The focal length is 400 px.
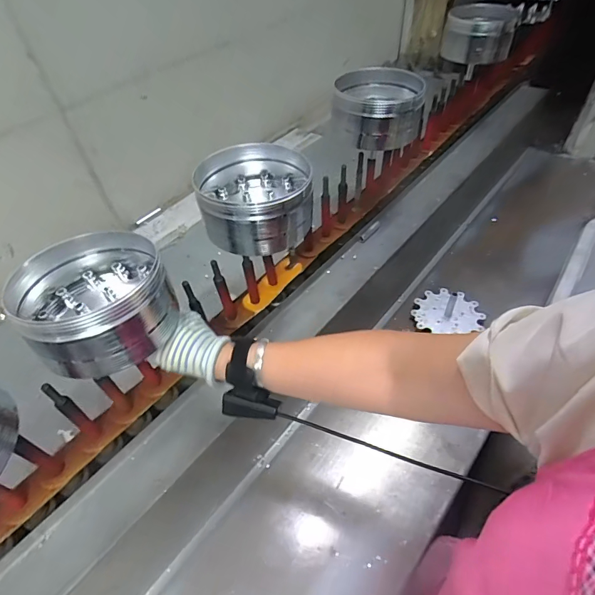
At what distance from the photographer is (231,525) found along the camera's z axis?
0.629 metres

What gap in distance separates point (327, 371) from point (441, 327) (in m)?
0.536

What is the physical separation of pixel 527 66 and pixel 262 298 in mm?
1504

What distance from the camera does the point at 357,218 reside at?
2.834 feet

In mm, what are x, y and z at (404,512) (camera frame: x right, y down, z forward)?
(174, 348, 642)

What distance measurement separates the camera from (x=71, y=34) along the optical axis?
76.5cm

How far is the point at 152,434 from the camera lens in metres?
0.555

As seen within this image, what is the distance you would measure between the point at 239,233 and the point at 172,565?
1.670 feet

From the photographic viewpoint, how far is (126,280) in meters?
0.513

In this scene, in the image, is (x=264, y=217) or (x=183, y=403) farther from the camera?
(x=183, y=403)

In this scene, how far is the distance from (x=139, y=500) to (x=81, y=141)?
25.99 inches

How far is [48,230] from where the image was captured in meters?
0.726

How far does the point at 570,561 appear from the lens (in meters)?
0.189

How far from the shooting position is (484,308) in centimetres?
89.9

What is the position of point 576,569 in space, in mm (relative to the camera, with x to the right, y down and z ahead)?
(129, 126, 183)

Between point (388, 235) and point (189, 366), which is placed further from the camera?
point (388, 235)

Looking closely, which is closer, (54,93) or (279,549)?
(279,549)

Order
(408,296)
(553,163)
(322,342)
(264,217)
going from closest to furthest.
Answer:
(322,342) < (264,217) < (408,296) < (553,163)

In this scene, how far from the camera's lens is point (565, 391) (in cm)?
22.2

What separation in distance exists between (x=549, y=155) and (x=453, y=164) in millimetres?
635

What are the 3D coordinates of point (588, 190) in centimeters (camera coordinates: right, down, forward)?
(98.3, -36.1, 133.6)

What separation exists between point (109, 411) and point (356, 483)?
0.415 m

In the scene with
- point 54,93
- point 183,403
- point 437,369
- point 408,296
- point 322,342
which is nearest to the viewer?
point 437,369
